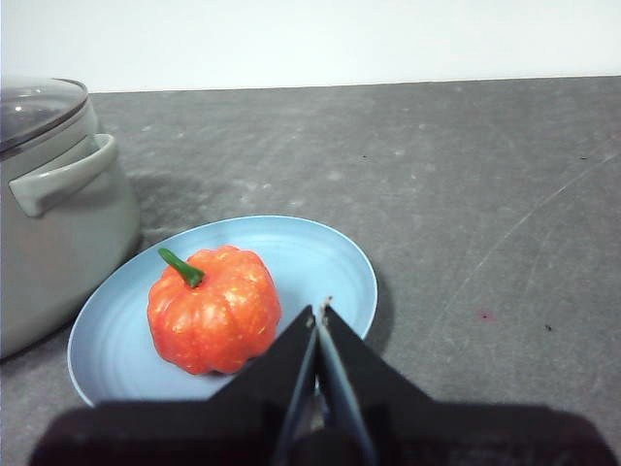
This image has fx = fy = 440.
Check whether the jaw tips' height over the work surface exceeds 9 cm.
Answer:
Yep
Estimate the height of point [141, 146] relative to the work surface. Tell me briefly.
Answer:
It's 0.0 cm up.
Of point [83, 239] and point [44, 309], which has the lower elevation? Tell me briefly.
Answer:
Point [44, 309] is lower.
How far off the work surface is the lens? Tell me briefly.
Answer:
It's 21.7 cm up.
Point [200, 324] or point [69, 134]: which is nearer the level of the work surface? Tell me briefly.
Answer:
Point [200, 324] is lower.
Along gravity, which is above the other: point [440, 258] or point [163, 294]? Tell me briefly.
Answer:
Point [163, 294] is higher.
